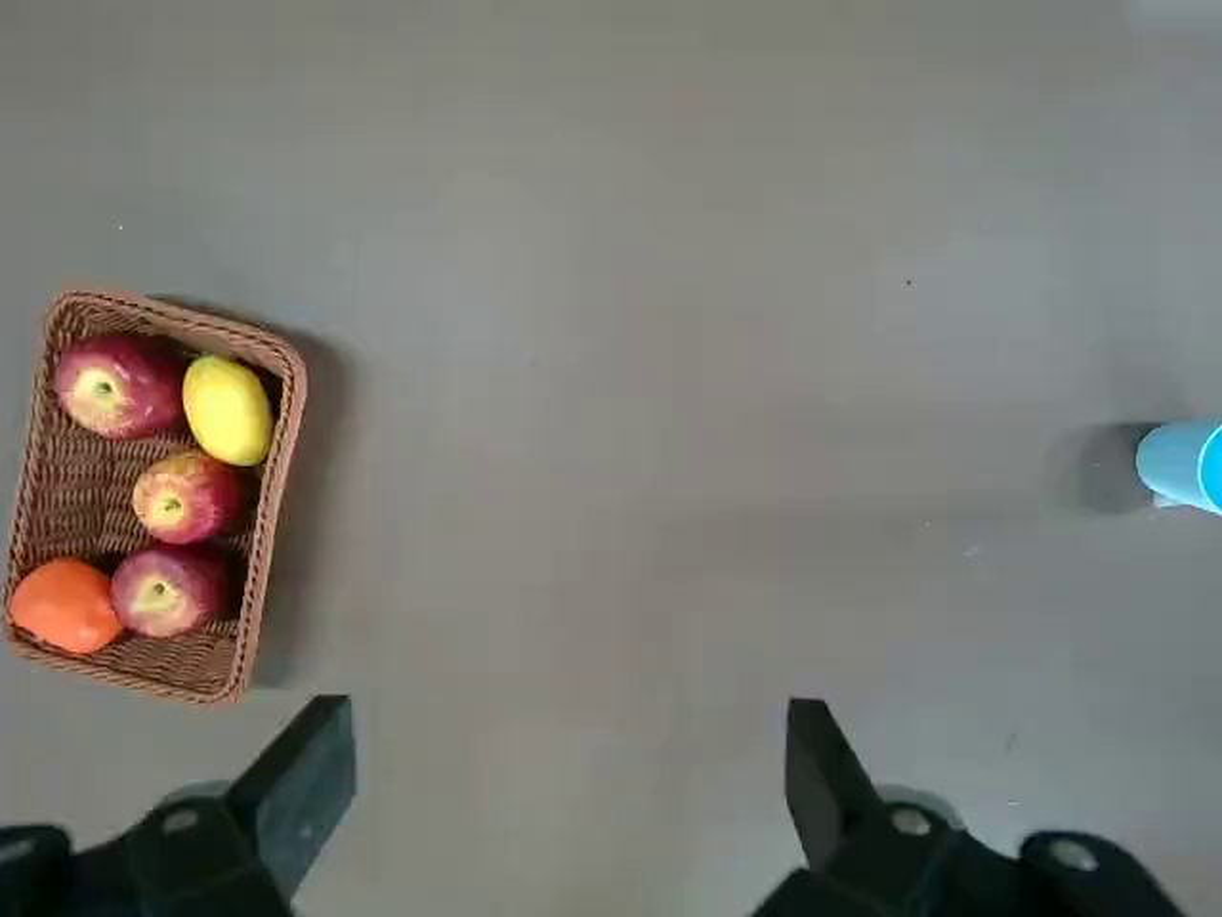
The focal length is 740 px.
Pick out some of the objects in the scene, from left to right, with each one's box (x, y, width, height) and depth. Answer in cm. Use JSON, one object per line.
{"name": "brown wicker basket", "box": [4, 290, 303, 413], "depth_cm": 59.3}
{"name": "orange fruit", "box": [10, 558, 112, 95], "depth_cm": 56.0}
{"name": "red apple", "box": [53, 334, 130, 105], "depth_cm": 53.3}
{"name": "red apple", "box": [111, 546, 114, 90], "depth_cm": 56.2}
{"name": "red apple", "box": [132, 451, 109, 93], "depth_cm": 55.6}
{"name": "yellow lemon", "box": [183, 355, 90, 111], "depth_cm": 54.9}
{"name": "light blue cup", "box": [1136, 422, 86, 92], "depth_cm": 53.9}

